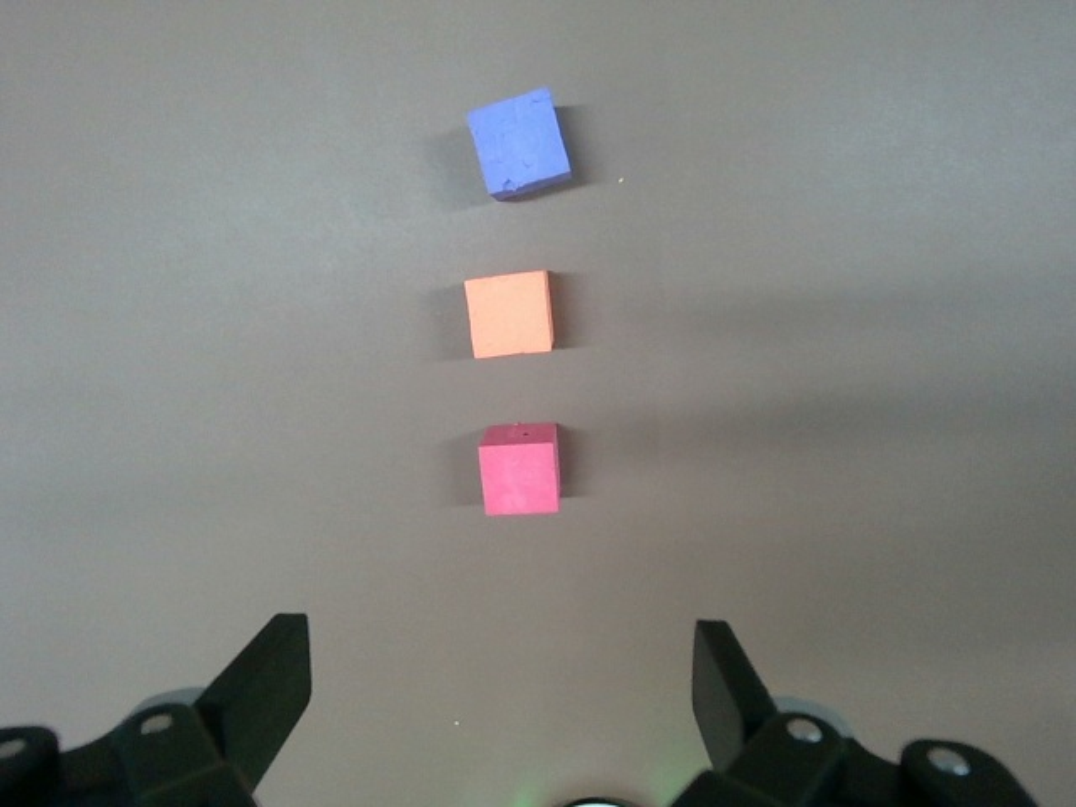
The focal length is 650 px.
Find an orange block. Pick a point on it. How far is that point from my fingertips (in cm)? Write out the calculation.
Where the fingertips would meet: pixel (502, 657), depth ≈ 16.4 cm
Orange block: pixel (510, 310), depth ≈ 48.5 cm
Ahead = object depth - fingertip depth = 48.5 - 16.4 = 32.1 cm
Right of the fingertips ≈ -1.4 cm
Down from the fingertips ≈ -13.7 cm
Distance = √(ahead² + right² + down²) = √(32.1² + (-1.4)² + (-13.7)²) = 34.9 cm
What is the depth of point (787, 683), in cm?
61.9
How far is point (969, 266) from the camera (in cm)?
52.2
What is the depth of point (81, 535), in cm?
61.7
